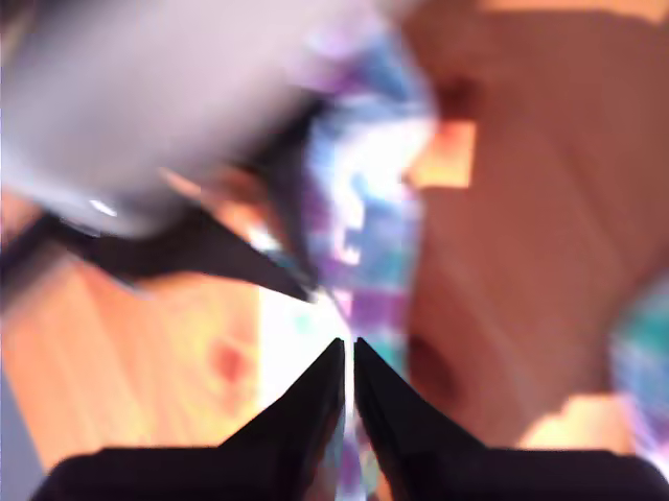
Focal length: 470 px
How far back from the lens is the spot at pixel 264,370?
(A) 33.8 centimetres
(B) 50.2 centimetres
(C) 74.7 centimetres
(D) 22.7 centimetres
Answer: (D) 22.7 centimetres
From where this photo was taken, how far away is the spot at pixel 216,410?
(A) 6.4 centimetres
(B) 12.3 centimetres
(C) 3.3 centimetres
(D) 23.9 centimetres
Answer: (D) 23.9 centimetres
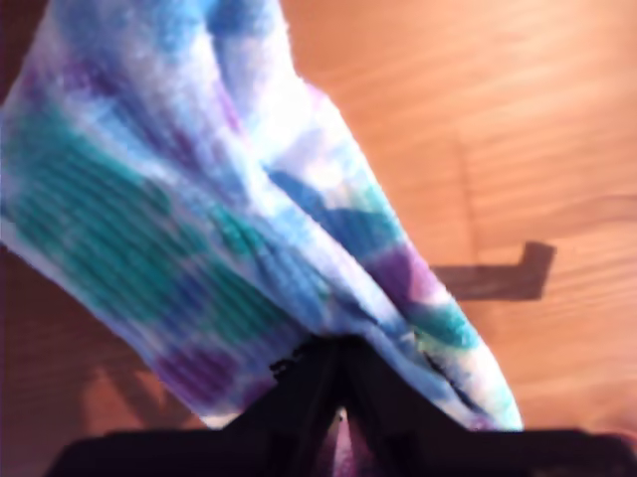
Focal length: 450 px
How far back from the lens is the spot at pixel 271,248?
(A) 14.3 centimetres
(B) 10.2 centimetres
Answer: (B) 10.2 centimetres
From where this photo was taken, how far away is the spot at pixel 303,290?
(A) 10.5 centimetres
(B) 5.4 centimetres
Answer: (A) 10.5 centimetres
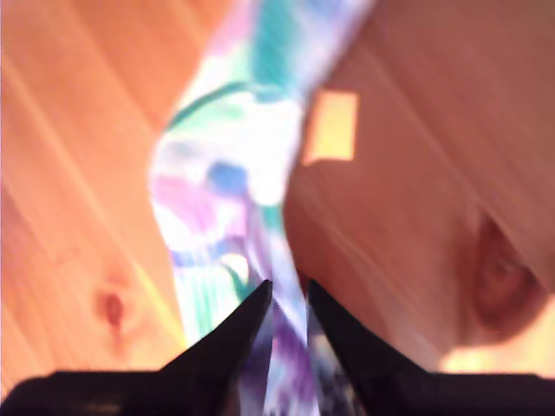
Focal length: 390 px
How far back from the lens is the spot at pixel 501,256?
(A) 20.3 centimetres
(B) 14.3 centimetres
Answer: (B) 14.3 centimetres
From where this photo was taken, how far away is the spot at pixel 393,67?
(A) 14.6 centimetres
(B) 7.4 centimetres
Answer: (A) 14.6 centimetres
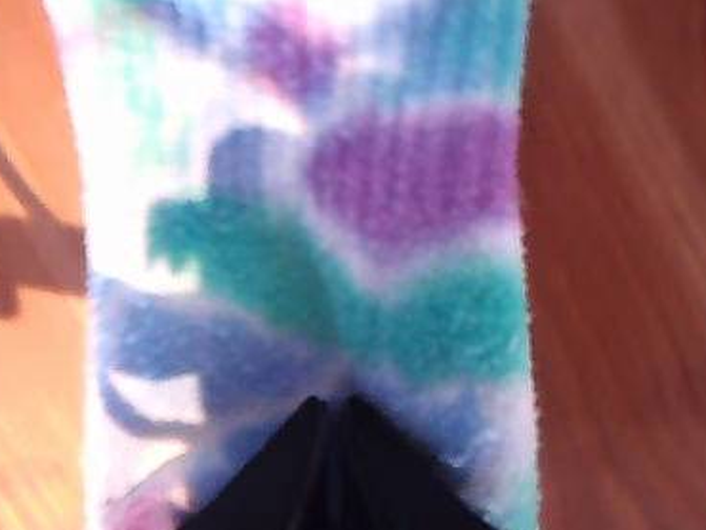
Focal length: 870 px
How far back from the lens is the spot at pixel 239,441?
(A) 56.8 centimetres
(B) 115.3 centimetres
(C) 13.8 centimetres
(D) 28.0 centimetres
Answer: (C) 13.8 centimetres
From where this photo was taken, how far away is the spot at pixel 86,471?
(A) 15.9 centimetres
(B) 7.5 centimetres
(C) 33.6 centimetres
(D) 3.5 centimetres
Answer: (A) 15.9 centimetres
